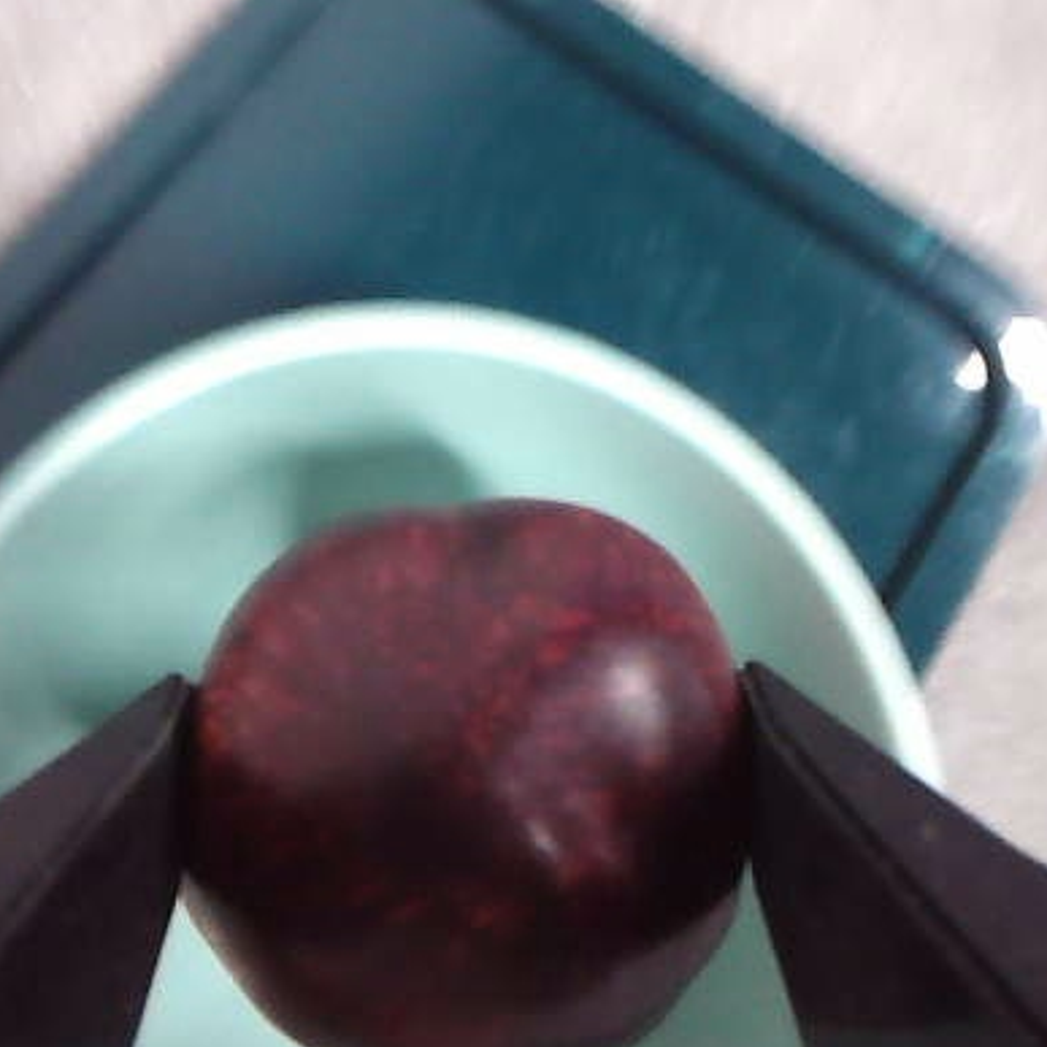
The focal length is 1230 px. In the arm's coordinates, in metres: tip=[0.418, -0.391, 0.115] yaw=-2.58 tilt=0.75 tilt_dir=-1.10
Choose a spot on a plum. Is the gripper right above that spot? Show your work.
Plum: at (472, 802)
Spot straight below the gripper: (479, 705)
Offset right in the picture ~ -0.002 m
Offset up in the picture ~ -0.011 m
Picture right, in the arm's axes = (cos(yaw), sin(yaw)) = (cos(-2.58), sin(-2.58)) = (-0.846, -0.533)
Picture up, in the arm's axes = (-sin(yaw), cos(yaw)) = (0.533, -0.846)
Move = offset right * picture right + offset up * picture up = -0.002 * (-0.846, -0.533) + (-0.011) * (0.533, -0.846) = (-0.004, 0.010) m
New position = tip + move = (0.418, -0.391) + (-0.004, 0.010) = (0.414, -0.381) m
Distance to move = sqrt((-0.004)**2 + 0.010**2) = 0.011 m
Lined up (within 0.02 m)? 0.011 < 0.02, so yes
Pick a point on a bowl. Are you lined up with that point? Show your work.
Bowl: at (125, 518)
Spot straight below the gripper: (479, 705)
Offset right in the picture ~ -0.043 m
Offset up in the picture ~ 0.028 m
Picture right, in the arm's axes = (cos(yaw), sin(yaw)) = (cos(-2.58), sin(-2.58)) = (-0.846, -0.533)
Picture up, in the arm's axes = (-sin(yaw), cos(yaw)) = (0.533, -0.846)
Move = offset right * picture right + offset up * picture up = -0.043 * (-0.846, -0.533) + 0.028 * (0.533, -0.846) = (0.051, -0.001) m
New position = tip + move = (0.418, -0.391) + (0.051, -0.001) = (0.469, -0.392) m
Distance to move = sqrt(0.051**2 + (-0.001)**2) = 0.051 m
Lined up (within 0.02 m)? 0.051 >= 0.02, so no
